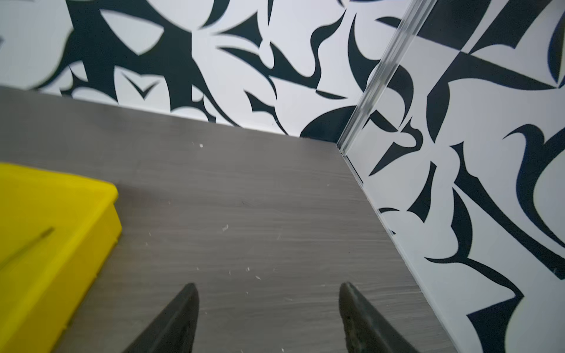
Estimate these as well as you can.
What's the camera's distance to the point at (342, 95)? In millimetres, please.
566 mm
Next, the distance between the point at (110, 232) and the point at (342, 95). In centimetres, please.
58.6 cm
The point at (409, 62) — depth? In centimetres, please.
46.7 cm
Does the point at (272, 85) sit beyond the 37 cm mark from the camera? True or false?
true
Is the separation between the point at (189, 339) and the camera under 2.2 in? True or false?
false
